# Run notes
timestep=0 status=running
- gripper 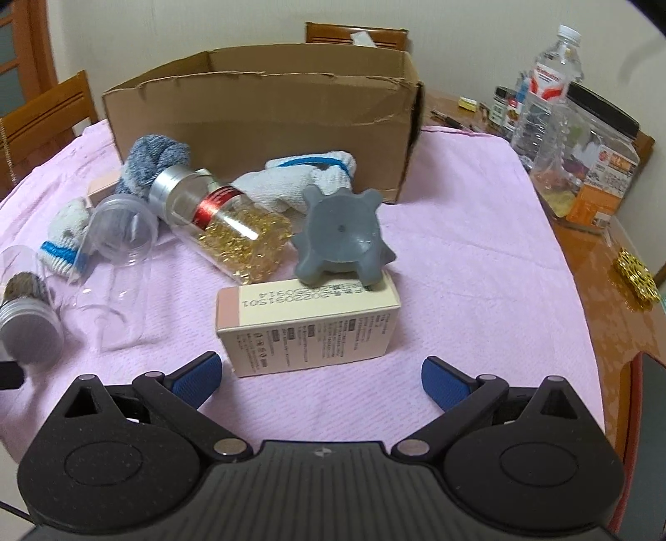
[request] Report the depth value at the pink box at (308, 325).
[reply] It's roughly 5.0in from the lens.
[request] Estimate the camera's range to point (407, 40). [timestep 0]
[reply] Estimated at 34.5in.
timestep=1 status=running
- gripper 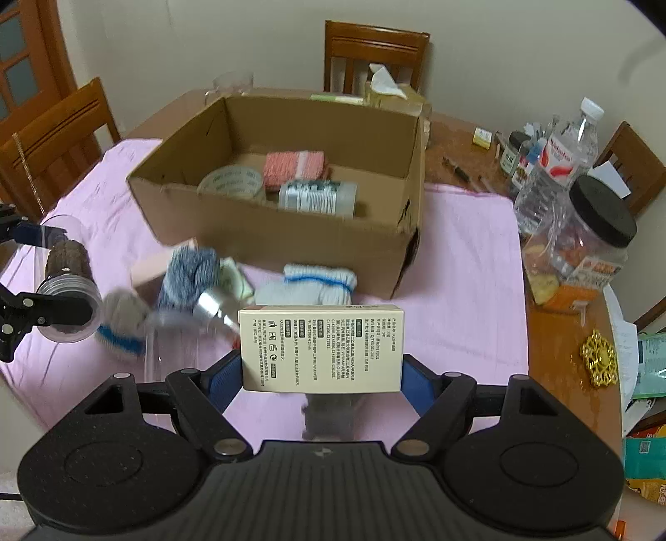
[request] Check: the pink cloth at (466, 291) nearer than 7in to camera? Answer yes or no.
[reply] No
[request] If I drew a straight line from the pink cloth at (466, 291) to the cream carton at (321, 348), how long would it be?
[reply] About 9.8in.
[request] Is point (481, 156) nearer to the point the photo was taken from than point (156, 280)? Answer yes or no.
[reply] No
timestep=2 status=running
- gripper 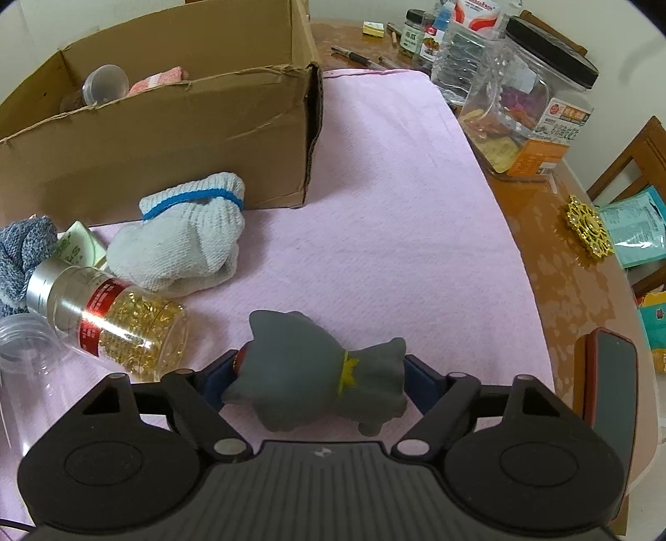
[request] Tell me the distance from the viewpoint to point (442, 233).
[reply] I'd estimate 8.1in.
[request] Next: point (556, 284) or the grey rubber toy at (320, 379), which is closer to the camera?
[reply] It's the grey rubber toy at (320, 379).
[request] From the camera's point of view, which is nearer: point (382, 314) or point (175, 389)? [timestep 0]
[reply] Point (175, 389) is closest.
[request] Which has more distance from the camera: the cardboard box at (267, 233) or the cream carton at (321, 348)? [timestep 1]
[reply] The cardboard box, it's more distant.
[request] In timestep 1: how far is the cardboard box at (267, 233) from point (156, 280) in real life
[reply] About 5.0in apart.
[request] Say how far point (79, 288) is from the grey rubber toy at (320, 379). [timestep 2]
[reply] ~4.8in
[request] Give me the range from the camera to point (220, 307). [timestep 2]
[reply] It's about 6.8in away.
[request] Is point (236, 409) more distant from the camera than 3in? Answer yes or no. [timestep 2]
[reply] Yes
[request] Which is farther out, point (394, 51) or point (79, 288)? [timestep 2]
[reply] Point (394, 51) is farther.
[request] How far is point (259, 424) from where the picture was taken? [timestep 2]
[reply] I'd estimate 5.7in.
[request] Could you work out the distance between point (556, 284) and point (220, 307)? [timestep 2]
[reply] Around 9.9in.
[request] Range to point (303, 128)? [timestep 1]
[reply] The camera is 15.7in from point (303, 128).
